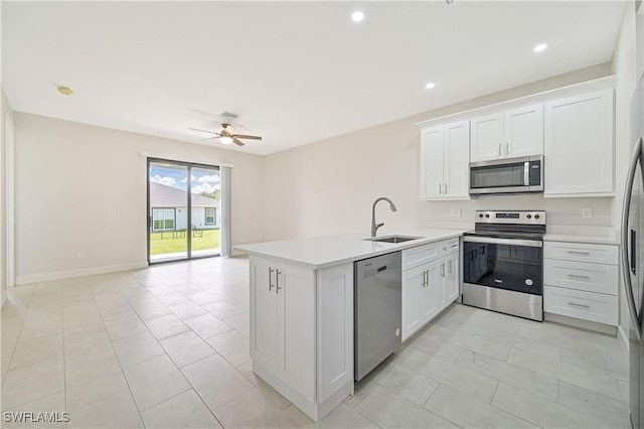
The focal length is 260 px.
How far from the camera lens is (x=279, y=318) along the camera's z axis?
168 centimetres

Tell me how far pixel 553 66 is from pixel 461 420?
364cm

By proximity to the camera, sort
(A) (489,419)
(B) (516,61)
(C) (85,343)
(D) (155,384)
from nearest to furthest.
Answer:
(A) (489,419) < (D) (155,384) < (C) (85,343) < (B) (516,61)

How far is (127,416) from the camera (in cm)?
154

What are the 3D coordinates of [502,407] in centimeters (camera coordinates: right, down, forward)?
(109, 116, 159)

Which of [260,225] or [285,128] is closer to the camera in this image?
[285,128]

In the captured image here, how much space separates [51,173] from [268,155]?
4301 millimetres

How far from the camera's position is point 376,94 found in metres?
3.56

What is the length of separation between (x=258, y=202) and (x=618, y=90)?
267 inches

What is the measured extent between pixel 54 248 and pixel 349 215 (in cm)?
520

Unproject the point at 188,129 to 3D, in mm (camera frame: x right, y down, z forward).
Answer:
(-2565, -1636, 5066)

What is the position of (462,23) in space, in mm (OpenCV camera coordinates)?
(1194, -1622, 2240)

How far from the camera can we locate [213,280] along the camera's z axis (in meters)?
4.49

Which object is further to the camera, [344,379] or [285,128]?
[285,128]

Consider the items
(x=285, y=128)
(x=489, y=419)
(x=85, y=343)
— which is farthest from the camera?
(x=285, y=128)

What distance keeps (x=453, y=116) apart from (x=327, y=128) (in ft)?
7.50

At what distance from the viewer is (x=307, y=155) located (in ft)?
20.2

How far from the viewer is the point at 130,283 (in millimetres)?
4297

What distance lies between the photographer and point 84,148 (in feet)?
15.6

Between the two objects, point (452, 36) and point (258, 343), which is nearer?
point (258, 343)

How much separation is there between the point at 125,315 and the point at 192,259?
3319 mm

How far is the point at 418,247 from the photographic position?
7.79 feet

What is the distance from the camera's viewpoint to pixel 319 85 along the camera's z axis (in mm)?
3320
